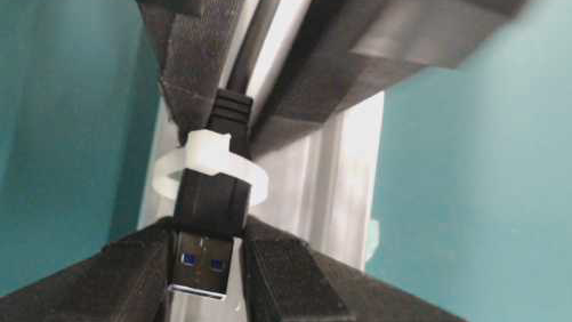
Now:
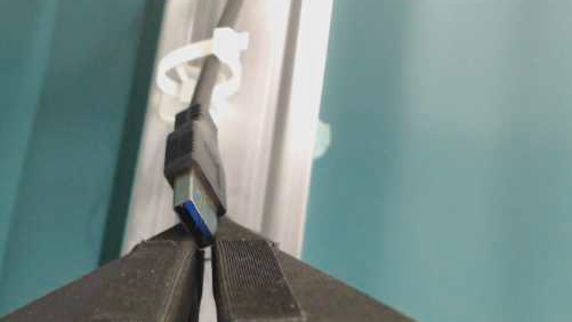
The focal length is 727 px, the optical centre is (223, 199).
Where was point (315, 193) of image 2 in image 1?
hidden
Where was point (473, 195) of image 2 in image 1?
[565, 312]
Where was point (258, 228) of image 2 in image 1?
out of view
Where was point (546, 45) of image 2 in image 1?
out of view
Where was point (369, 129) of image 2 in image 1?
[431, 224]
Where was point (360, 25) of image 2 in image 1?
[418, 85]
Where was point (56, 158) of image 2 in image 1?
[21, 265]
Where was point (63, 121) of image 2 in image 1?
[31, 215]
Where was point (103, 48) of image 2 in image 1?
[85, 116]
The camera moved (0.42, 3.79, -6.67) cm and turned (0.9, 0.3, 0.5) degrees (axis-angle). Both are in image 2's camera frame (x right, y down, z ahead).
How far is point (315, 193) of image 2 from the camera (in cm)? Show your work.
In image 1: hidden, so can't triangulate
Depth: about 27.9 cm
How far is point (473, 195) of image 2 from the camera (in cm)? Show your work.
In image 1: (565, 312)
Lens distortion: small
With the camera's turn undone = (565, 312) rotated by (-0.9, -0.3, -0.5) degrees = (562, 320)
Parallax in y = 320 - 195 = 125 px
Pixels from centre = 320 - 199 = 121 px
Depth = (focal length * move down - pixels from centre * move ahead) / parallax = (727 * 3.79 - 121 * (-6.67)) / 125 = (2755.33 - (-807.07)) / 125 = 3562.4 / 125 = 28.5 cm
